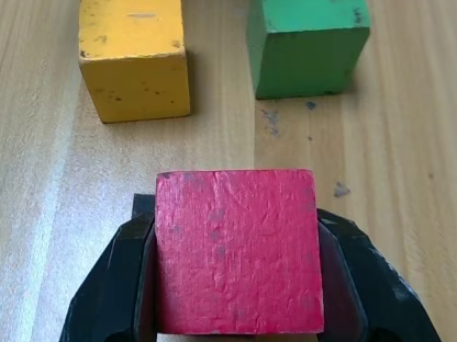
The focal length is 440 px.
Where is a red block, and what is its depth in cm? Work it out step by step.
Position in the image: (236, 250)
Edge pixels: (236, 170), (241, 333)
Span in pixels = √((241 − 236)² + (333 − 170)²) = 163 px
True span ≈ 4.0 cm
Depth = focal length × true span / span in pixels = 440 × 4.0 / 163 = 10.8 cm
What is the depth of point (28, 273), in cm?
16.5
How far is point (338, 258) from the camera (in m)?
0.096
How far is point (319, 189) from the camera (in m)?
0.175
